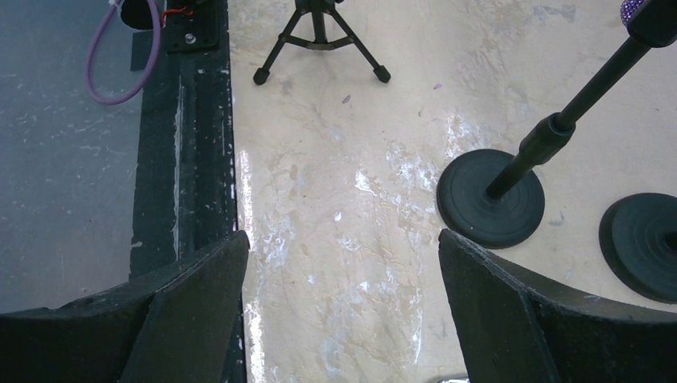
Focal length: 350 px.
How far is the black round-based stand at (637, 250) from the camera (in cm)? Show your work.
Real size ~ 9.9 cm
Endpoints: (637, 195), (637, 292)
Size in the image = 292 - 195 = 97 px
Depth = focal length * real size / size in the image = 350 * 9.9 / 97 = 35.7 cm
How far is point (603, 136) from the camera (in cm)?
39.3
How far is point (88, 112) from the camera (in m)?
0.426
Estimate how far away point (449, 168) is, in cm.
37.8
